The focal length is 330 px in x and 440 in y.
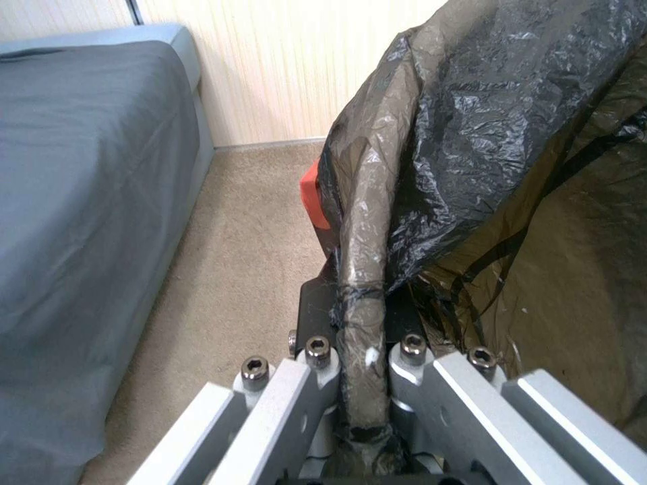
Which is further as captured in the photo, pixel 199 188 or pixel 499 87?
pixel 199 188

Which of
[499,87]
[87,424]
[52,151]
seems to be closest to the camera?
[499,87]

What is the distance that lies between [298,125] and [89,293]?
0.660m

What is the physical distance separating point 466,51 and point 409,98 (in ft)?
0.097

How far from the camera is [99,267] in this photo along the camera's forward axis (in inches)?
19.11

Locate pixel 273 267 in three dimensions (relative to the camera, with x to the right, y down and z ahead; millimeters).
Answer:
(-108, 38, 738)

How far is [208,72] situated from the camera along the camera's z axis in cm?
89.7

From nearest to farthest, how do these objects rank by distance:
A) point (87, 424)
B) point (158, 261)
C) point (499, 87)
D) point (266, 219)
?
point (499, 87) → point (87, 424) → point (158, 261) → point (266, 219)

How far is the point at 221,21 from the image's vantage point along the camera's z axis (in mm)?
823

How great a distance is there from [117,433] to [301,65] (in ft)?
2.449

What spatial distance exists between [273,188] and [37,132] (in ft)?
1.612

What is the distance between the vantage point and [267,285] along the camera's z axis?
70.9 centimetres

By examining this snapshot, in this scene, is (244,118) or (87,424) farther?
(244,118)

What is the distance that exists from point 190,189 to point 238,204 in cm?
12.3

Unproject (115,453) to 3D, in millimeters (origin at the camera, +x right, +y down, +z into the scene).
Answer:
(-349, 265, 550)

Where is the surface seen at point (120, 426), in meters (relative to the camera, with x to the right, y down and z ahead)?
(-0.356, 0.241, 0.576)

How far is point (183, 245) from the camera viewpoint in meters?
0.811

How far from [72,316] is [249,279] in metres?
0.337

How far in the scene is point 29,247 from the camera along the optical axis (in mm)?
399

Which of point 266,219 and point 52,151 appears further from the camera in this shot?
point 266,219

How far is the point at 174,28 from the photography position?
802 millimetres

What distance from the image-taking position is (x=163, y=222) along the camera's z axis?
643mm

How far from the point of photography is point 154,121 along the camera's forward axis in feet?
2.100
